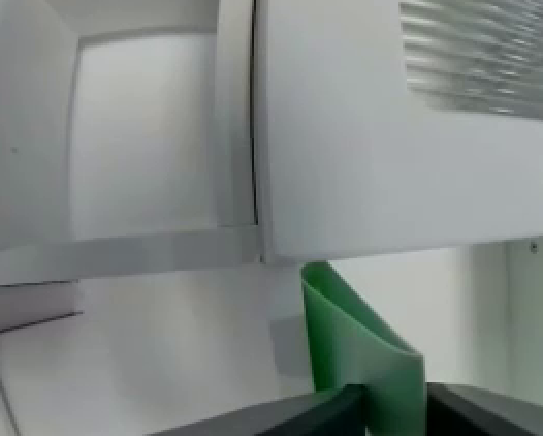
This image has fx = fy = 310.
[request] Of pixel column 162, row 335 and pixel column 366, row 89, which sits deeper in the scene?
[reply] pixel column 162, row 335
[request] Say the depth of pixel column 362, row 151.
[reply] roughly 4.6 inches
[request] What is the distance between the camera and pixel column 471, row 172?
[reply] roughly 4.4 inches
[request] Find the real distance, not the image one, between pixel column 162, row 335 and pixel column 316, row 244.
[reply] roughly 13.1 inches
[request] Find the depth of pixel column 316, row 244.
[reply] roughly 4.5 inches
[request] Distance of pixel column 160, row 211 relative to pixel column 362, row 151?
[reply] roughly 12.9 inches
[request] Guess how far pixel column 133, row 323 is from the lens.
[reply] roughly 15.1 inches
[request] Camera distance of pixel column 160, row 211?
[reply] roughly 15.6 inches
